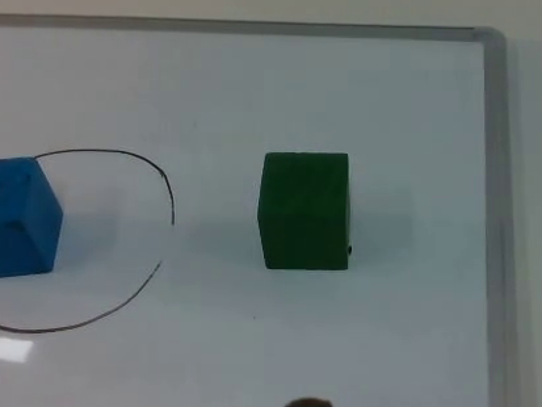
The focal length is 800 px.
From the camera's view, can you rule out the green cube near x=303, y=200 being to the left of the blue cube near x=5, y=213?
yes
Turn the picture upside down. Is the green cube near x=303, y=200 now to the left or right of the blue cube near x=5, y=213?
left
